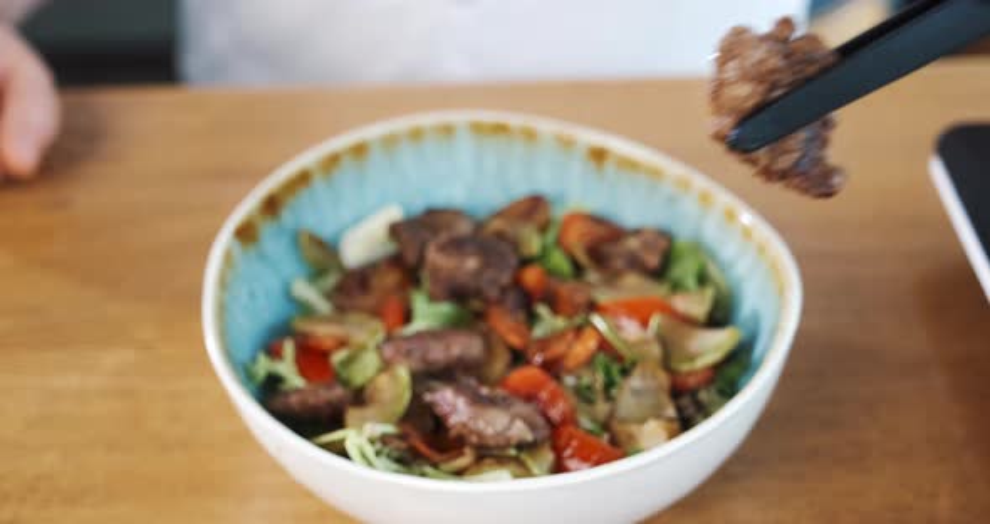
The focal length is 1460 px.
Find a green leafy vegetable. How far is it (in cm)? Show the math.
Position in the image: (364, 445)
Edge pixels: (312, 439), (413, 471)
Apparent span = sqrt((413 - 312)**2 + (471 - 439)**2) = 106 px
Physical span ~ 3.0 cm
Depth = focal length * physical span / apparent span = 1460 * 3.0 / 106 = 41.3 cm
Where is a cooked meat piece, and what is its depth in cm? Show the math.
Position in the image: (765, 83)
Edge pixels: (744, 27), (812, 195)
Apparent span = sqrt((812 - 744)**2 + (195 - 27)**2) = 181 px
Physical span ~ 4.9 cm
Depth = focal length * physical span / apparent span = 1460 * 4.9 / 181 = 39.5 cm
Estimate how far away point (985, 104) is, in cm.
58.1
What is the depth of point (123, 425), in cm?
44.6
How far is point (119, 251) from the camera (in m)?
0.510
